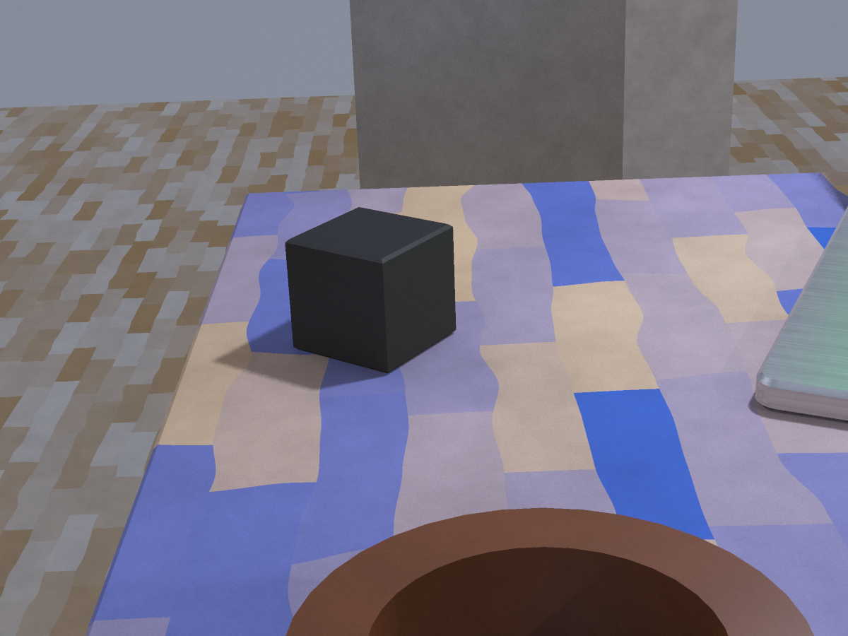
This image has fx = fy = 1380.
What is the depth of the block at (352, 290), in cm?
54.4
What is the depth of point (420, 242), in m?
0.525
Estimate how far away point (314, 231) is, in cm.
53.9
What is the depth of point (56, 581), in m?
2.080
